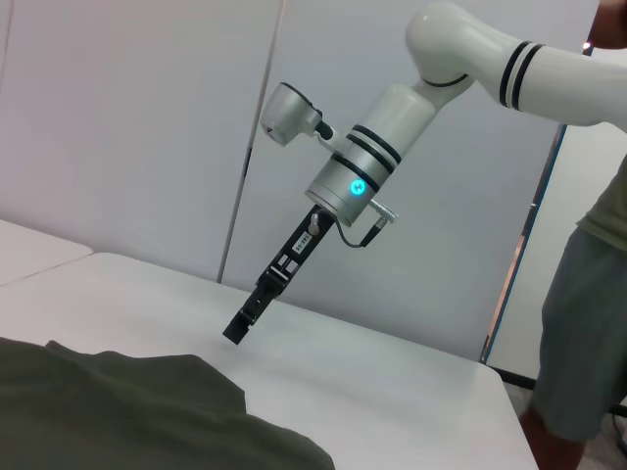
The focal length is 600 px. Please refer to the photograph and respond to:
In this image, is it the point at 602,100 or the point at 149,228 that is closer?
the point at 602,100

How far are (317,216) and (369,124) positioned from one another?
0.310 ft

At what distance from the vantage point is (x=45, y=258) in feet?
2.538

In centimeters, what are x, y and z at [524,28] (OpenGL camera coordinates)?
(26.6, 25.7, -73.9)

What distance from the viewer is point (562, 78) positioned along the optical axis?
466 mm

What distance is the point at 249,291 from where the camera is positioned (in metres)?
0.850

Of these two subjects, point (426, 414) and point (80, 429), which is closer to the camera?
point (80, 429)

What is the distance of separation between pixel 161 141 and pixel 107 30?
16.1 centimetres

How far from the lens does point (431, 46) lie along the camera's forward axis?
50.6 centimetres

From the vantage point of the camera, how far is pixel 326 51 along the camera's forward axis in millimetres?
777

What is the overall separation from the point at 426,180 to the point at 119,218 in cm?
43.8

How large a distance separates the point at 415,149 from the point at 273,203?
0.205 metres

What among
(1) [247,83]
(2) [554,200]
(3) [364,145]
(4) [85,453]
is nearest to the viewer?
(4) [85,453]

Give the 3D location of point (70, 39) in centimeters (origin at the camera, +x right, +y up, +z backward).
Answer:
(-32.3, 27.2, -82.3)

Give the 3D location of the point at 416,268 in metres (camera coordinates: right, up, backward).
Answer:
(0.149, -0.042, -0.810)

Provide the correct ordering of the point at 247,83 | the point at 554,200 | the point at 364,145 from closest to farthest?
1. the point at 364,145
2. the point at 247,83
3. the point at 554,200

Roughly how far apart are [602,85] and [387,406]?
35.0 centimetres

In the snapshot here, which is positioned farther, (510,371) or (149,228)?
(510,371)

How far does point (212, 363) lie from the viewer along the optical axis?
0.596 meters

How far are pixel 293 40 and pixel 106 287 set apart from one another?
0.393 metres

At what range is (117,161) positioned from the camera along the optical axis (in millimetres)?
847

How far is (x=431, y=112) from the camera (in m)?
0.544

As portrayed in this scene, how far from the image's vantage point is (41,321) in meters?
0.596
